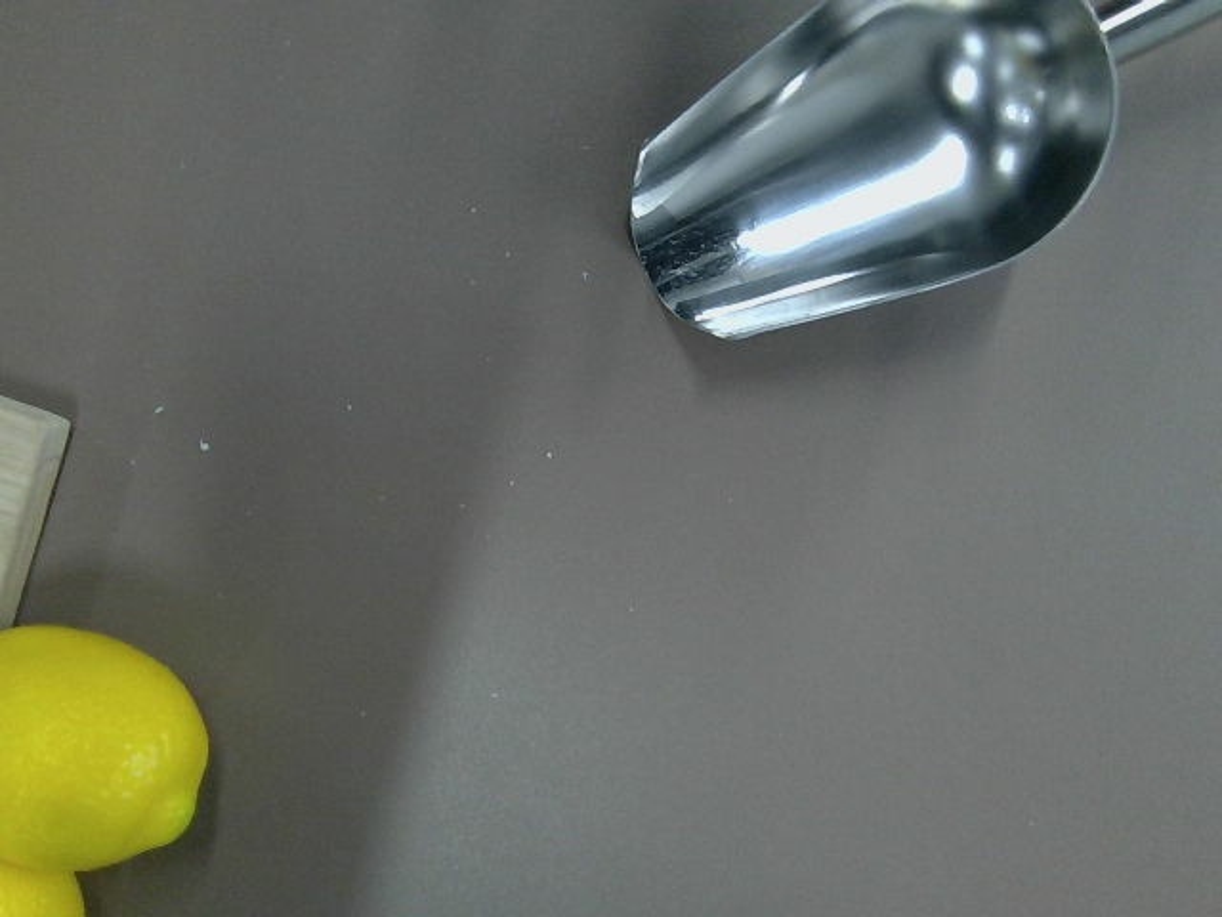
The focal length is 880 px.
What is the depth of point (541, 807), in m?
0.32
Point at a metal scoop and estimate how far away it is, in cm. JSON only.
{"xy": [877, 163], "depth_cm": 28.5}
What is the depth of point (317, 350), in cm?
30.5
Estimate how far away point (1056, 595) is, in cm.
31.5
